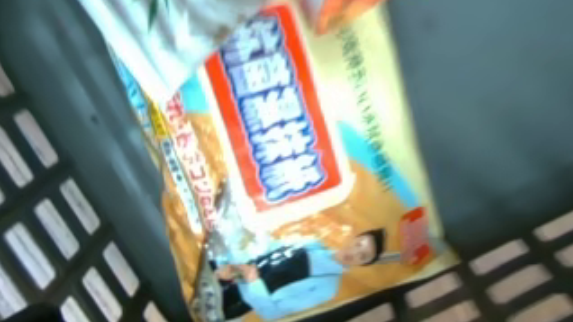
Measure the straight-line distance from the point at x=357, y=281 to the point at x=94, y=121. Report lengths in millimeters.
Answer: Approx. 148 millimeters.
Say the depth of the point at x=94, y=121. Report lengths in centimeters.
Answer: Approx. 29.0 centimeters.
